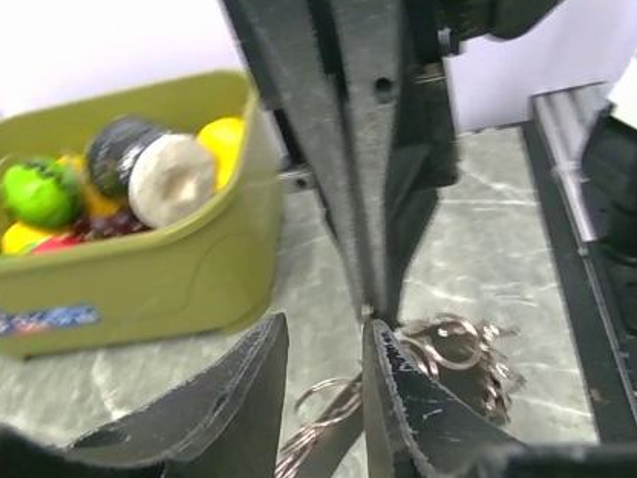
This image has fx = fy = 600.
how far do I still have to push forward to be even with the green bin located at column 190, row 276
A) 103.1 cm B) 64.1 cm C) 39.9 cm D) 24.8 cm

D)

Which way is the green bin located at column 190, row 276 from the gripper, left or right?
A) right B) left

B)

